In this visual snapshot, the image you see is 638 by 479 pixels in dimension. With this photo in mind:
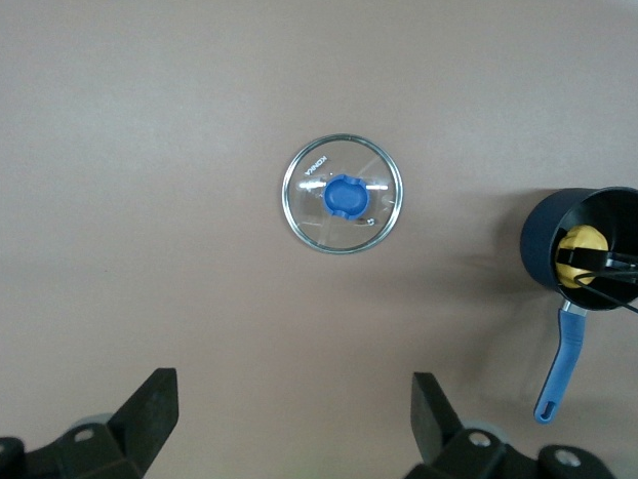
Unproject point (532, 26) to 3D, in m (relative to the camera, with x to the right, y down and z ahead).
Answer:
(0.299, -0.298, 0.553)

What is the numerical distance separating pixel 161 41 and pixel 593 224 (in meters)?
0.676

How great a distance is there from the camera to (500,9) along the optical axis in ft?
1.794

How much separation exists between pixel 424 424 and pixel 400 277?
48.0cm

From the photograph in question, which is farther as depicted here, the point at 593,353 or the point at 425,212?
the point at 593,353

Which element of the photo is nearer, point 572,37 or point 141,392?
point 141,392

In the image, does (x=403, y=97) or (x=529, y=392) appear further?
(x=529, y=392)

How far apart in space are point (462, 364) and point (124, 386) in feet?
1.745

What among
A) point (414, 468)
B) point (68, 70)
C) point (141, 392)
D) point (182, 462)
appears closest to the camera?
point (414, 468)

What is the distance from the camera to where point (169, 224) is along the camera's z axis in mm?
570

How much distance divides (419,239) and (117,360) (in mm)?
493

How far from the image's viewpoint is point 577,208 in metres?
0.594

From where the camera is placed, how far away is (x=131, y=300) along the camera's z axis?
58.6 cm

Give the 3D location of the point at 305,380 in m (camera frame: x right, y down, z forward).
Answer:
(-0.022, 0.222, 0.623)

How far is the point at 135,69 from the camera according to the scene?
53.3cm

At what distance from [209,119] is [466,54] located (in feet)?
1.208

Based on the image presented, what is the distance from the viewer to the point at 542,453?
0.100 metres

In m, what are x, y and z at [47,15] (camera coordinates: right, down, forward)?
(-0.352, -0.290, 0.517)

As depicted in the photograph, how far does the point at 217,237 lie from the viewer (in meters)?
0.578

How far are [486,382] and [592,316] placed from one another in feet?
0.651

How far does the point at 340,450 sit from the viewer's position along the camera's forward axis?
0.648 metres

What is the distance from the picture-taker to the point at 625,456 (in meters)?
0.677

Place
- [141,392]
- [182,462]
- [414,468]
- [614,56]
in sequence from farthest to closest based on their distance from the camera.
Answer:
[182,462] → [614,56] → [141,392] → [414,468]
